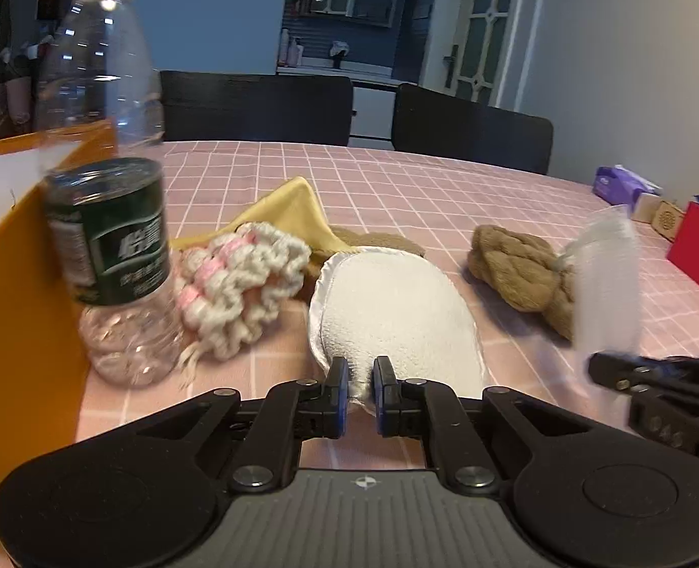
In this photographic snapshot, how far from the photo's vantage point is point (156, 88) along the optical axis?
5.25 inches

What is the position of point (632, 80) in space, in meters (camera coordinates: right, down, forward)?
(0.718, -0.520, 0.652)

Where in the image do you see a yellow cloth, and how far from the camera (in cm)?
[282, 211], 27.1 cm

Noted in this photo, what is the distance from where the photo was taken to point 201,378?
0.207m

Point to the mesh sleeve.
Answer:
[607,282]

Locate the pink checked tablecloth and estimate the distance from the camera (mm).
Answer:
[414,191], 521 mm

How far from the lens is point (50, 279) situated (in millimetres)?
146

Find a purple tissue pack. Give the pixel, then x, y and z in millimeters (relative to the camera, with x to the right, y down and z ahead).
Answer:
[622, 184], at (600, -219, 653)

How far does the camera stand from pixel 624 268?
171 millimetres

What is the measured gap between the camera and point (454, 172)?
63.9cm

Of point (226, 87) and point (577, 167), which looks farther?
point (577, 167)

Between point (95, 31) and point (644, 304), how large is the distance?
0.539 meters

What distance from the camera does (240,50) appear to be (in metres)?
1.537

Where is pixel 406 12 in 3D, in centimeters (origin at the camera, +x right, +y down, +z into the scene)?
(34.6, -172.7, 192.8)

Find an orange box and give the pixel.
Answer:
[9, 292]

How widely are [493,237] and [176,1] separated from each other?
1914mm

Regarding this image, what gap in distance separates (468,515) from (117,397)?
8.10 inches

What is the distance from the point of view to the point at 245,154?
556mm

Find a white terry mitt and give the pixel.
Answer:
[394,313]

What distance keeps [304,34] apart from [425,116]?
1787 millimetres

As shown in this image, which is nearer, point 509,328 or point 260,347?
point 260,347

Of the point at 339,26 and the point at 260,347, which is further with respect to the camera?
the point at 339,26

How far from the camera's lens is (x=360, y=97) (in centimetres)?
183.2
